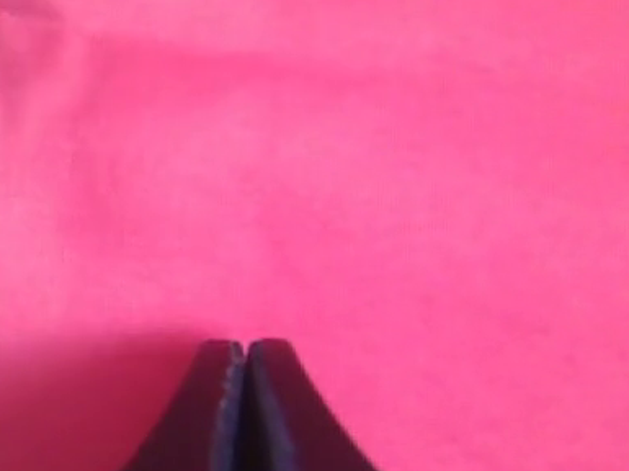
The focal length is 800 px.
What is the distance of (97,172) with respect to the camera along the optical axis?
13.1 centimetres

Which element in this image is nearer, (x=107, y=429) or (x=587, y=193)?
(x=107, y=429)

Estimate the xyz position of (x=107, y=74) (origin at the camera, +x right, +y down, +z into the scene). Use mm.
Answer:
(-36, -28, 135)

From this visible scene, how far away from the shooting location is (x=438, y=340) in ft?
0.44

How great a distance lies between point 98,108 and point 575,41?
0.283ft

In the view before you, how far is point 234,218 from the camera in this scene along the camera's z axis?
0.436 feet

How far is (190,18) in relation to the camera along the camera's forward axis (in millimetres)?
139

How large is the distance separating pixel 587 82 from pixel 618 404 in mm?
55

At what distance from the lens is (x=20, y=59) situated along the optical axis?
133 mm

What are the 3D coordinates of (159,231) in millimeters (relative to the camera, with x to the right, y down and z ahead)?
(-25, -1, 130)

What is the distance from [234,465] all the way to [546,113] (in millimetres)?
88

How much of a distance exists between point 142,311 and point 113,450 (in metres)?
0.02

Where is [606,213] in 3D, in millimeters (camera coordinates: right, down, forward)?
(50, -4, 144)

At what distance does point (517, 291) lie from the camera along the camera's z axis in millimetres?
139

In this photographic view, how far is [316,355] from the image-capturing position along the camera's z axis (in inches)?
5.15

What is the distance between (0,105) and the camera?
13.0 cm

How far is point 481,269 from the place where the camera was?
0.455 ft

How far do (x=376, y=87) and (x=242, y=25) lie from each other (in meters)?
0.03

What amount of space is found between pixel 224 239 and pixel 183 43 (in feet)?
0.12
